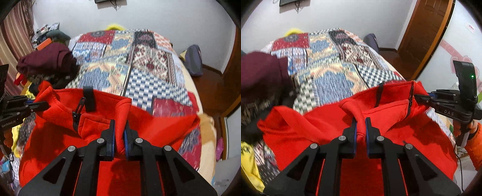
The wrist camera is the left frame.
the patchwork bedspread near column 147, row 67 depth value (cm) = 38.1
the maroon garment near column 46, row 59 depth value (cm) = 25.3
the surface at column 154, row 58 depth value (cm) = 39.2
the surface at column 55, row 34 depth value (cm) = 98.5
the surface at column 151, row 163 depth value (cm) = 4.8
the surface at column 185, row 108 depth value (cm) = 24.1
